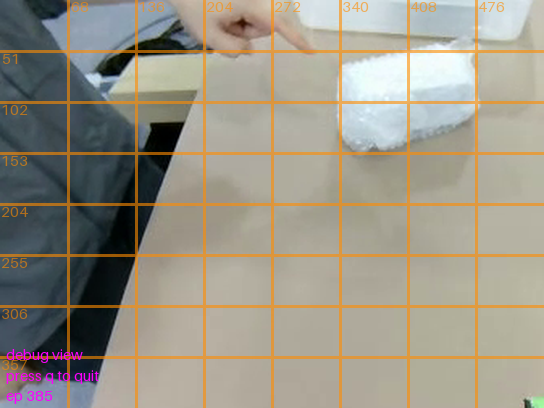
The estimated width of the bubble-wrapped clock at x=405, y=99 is 96 mm.
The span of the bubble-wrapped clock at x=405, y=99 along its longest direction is 152 mm.
